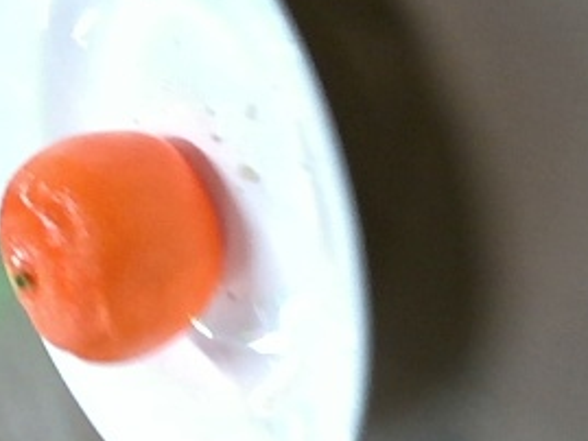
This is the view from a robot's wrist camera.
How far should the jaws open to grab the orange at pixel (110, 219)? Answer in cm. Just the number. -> 6.8
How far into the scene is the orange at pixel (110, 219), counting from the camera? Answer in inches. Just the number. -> 9.5
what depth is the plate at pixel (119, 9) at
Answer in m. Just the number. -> 0.274
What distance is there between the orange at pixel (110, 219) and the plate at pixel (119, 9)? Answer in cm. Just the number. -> 7.6
